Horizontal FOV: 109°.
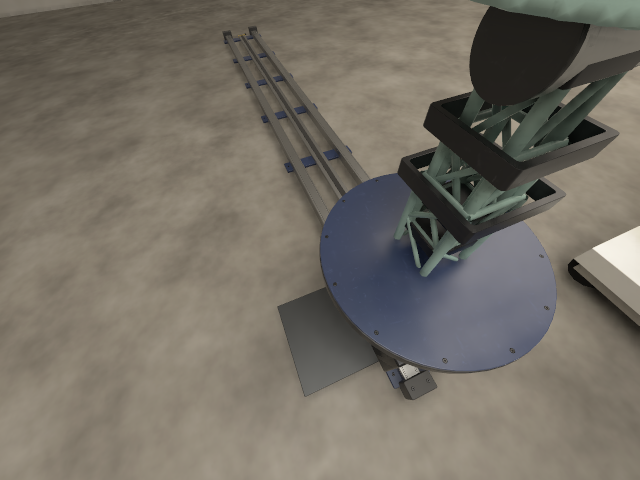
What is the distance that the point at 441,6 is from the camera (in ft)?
7.553

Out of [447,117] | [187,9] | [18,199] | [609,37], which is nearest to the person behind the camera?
[609,37]

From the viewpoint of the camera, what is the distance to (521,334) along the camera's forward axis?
0.411 meters

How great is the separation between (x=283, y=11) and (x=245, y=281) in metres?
3.045

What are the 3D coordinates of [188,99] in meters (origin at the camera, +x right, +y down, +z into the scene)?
(-0.839, -0.897, 1.471)

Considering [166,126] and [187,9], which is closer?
[166,126]

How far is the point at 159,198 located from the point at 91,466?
86.0cm

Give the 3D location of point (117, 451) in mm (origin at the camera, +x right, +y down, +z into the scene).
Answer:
(-480, 501, 546)

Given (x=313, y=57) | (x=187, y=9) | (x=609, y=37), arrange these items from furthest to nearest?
(x=187, y=9)
(x=313, y=57)
(x=609, y=37)

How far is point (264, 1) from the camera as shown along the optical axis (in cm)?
267.7

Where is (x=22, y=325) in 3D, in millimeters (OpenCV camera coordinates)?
(-930, 267, 720)

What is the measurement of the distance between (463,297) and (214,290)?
0.700 metres

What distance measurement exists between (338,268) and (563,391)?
2.143 feet

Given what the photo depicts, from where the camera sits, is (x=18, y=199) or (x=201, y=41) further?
(x=201, y=41)

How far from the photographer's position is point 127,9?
8.965 ft

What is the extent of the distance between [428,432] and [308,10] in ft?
11.270

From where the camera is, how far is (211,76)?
1.641m

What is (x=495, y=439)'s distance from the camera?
0.530m

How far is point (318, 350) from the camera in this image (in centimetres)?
63.8

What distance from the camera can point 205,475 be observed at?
20.37 inches

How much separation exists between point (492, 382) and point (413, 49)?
2.173 meters

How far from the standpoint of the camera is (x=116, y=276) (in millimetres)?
800

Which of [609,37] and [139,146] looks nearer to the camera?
[609,37]
